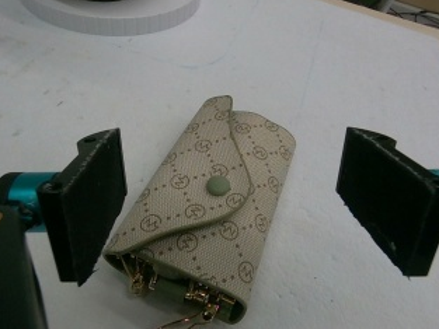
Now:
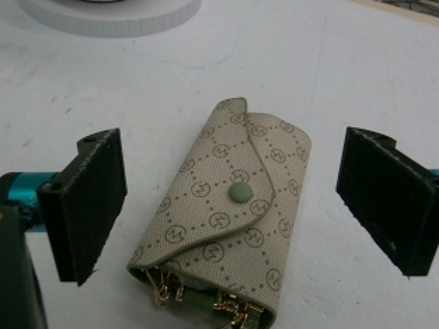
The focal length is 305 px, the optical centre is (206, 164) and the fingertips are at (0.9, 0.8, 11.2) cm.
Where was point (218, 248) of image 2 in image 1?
[192, 238]
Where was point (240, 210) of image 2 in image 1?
[216, 203]
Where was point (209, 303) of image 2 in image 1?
[181, 292]
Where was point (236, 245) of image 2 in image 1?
[210, 237]
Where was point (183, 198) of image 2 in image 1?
[161, 189]
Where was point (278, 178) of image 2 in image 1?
[258, 174]
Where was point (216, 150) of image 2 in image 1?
[198, 145]
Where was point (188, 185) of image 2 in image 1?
[168, 177]
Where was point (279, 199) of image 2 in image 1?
[257, 195]
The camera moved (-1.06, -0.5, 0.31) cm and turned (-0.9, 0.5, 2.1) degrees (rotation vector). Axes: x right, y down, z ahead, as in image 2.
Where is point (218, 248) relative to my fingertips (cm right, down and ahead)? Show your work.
Match in image 1: (192, 238)
Lens distortion: small
Corrected for the turn = (192, 238) rotated by (0.9, -0.5, -2.1) degrees = (192, 233)
Shift in x = 192 - 218 = -26 px
Pixels from centre = 192 - 206 = -14 px
Depth = (focal length * move right - pixels from centre * move ahead) / shift = (305 * (-1.06) - (-14) * 0.31) / (-26) = (-323.3 - (-4.34)) / (-26) = -318.96 / (-26) = 12.3 cm
Right of the camera = (x - centre x) * depth / focal length = (218 - 206) * 12.3 / 305 = 0.5 cm
Down from the camera = (y - centre y) * depth / focal length = (248 - 164) * 12.3 / 305 = 3.4 cm
From the fingertips = (right, down, depth) - fingertips = (0.5, 3.4, 12.3) - (0.9, 0.8, 11.2) = (-0.4, 2.6, 1.1) cm
Would the fingertips close on that exact spot? no
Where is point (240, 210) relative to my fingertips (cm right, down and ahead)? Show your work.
Match in image 1: (216, 203)
Lens distortion: small
Corrected for the turn = (216, 203) rotated by (0.9, -0.5, -2.1) degrees = (215, 198)
Shift in x = 215 - 240 = -25 px
Pixels from centre = 215 - 206 = 9 px
Depth = (focal length * move right - pixels from centre * move ahead) / shift = (305 * (-1.06) - 9 * 0.31) / (-25) = (-323.3 - 2.79) / (-25) = -326.09 / (-25) = 13.0 cm
Right of the camera = (x - centre x) * depth / focal length = (240 - 206) * 13.0 / 305 = 1.4 cm
Down from the camera = (y - centre y) * depth / focal length = (210 - 164) * 13.0 / 305 = 2.0 cm
From the fingertips = (right, down, depth) - fingertips = (1.4, 2.0, 13.0) - (0.9, 0.8, 11.2) = (0.5, 1.2, 1.8) cm
Would the fingertips close on that exact spot? maybe
